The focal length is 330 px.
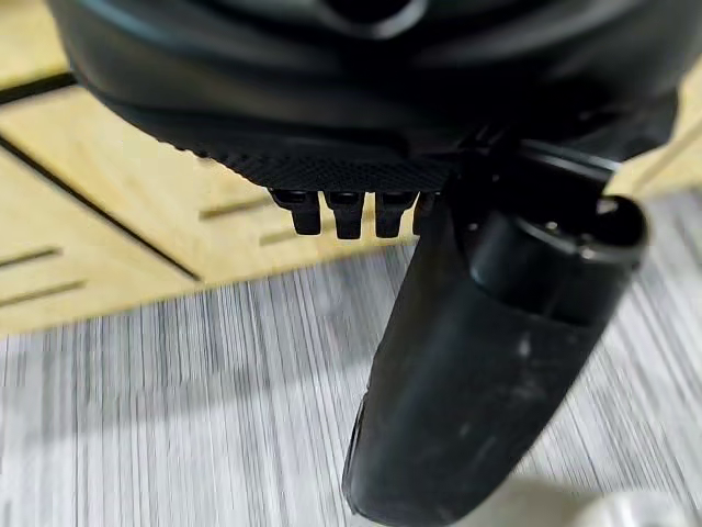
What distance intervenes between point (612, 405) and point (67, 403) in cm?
96.5

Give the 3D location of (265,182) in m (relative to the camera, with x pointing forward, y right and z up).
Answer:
(0.084, -0.026, 0.023)

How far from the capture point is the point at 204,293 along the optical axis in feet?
2.250

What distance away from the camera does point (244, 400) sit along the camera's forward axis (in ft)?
1.964

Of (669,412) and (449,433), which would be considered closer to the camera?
(449,433)

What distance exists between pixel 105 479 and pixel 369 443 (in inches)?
27.09

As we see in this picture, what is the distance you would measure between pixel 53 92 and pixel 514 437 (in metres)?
0.337

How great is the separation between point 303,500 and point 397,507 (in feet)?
1.804

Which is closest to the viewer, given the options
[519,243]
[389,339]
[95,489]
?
[519,243]

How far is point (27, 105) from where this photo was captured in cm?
23.3

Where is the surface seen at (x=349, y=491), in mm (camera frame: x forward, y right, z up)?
(99, -6, -63)

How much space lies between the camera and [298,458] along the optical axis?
559mm

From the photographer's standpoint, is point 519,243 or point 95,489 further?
point 95,489

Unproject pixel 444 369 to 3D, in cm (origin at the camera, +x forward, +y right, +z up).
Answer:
(6.1, 1.4, -1.7)

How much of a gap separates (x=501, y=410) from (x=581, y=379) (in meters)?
0.687

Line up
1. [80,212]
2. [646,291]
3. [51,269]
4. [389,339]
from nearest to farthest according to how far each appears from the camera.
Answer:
1. [389,339]
2. [80,212]
3. [51,269]
4. [646,291]

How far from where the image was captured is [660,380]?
0.620 metres

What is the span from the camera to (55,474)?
0.541 m

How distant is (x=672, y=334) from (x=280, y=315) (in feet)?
2.534

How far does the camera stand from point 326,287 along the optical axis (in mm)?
697

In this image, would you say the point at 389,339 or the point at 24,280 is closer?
the point at 389,339

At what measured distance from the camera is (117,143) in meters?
0.279

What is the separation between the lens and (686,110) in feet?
1.470
